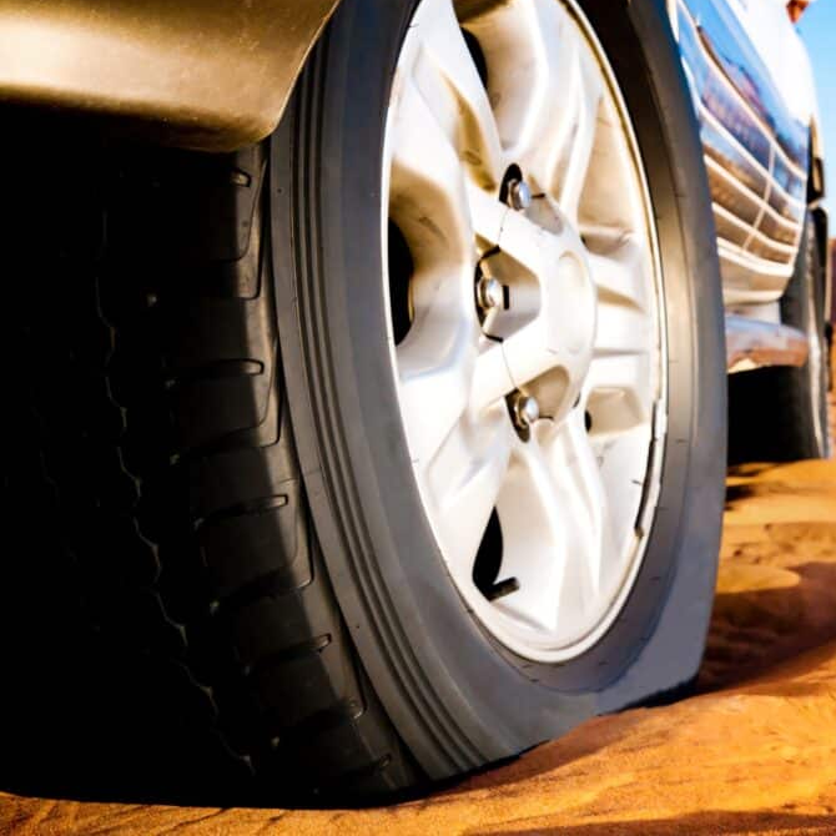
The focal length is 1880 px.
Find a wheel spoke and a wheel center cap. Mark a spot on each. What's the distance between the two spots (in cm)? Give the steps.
Wheel spoke: at (554, 527), depth: about 123.6 cm
Wheel center cap: at (553, 307), depth: about 122.7 cm
Gap across the image: about 14.4 cm
Depth gap = 123.6 - 122.7 = 0.9 cm
Total distance = sqrt(gap across the image^2 + depth gap^2) = sqrt(14.4^2 + 0.9^2) = 14.4 cm
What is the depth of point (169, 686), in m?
0.966
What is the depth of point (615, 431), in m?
1.355
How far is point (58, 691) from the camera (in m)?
0.986
